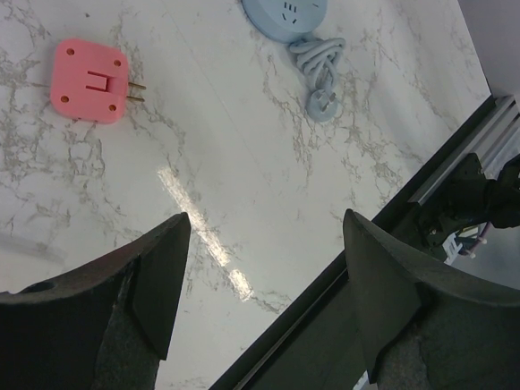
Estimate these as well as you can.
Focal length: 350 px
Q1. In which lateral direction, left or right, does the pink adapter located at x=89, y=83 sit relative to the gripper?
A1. Left.

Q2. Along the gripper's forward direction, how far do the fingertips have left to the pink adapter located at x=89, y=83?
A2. 16.4 cm.

